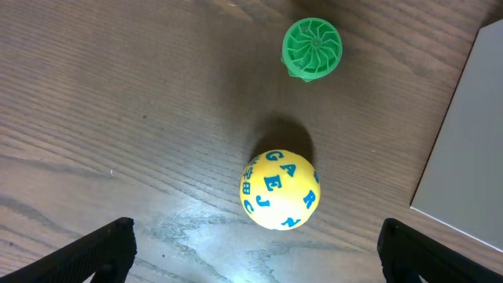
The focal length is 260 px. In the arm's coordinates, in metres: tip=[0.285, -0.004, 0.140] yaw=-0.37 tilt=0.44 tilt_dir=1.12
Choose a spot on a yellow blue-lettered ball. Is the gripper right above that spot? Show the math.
Yellow blue-lettered ball: at (280, 181)
Where the gripper would land: (246, 183)
Error right in the picture: about 0.023 m
Error up in the picture: about 0.004 m
Picture right, in the arm's axes = (cos(yaw), sin(yaw)) = (cos(-0.37), sin(-0.37)) = (0.932, -0.362)
Picture up, in the arm's axes = (-sin(yaw), cos(yaw)) = (0.362, 0.932)
Move = error right * picture right + error up * picture up = 0.023 * (0.932, -0.362) + 0.004 * (0.362, 0.932) = (0.023, -0.005) m
Goal = tip + move = (0.285, -0.004) + (0.023, -0.005) = (0.308, -0.009) m
Length of the move = sqrt(0.023^2 + (-0.005)^2) = 0.024 m
Lined up (within 0.02 m)? 0.024 >= 0.02, so no
